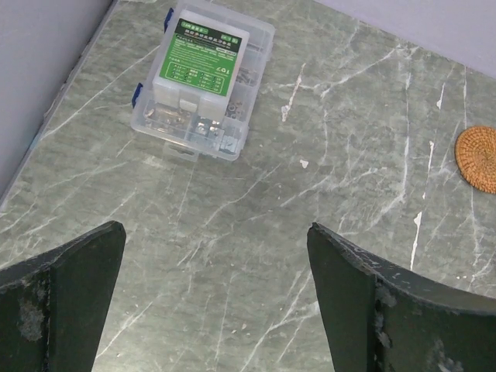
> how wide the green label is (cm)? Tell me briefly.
I'd say 7.5 cm.
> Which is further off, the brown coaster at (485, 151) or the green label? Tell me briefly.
The brown coaster is further.
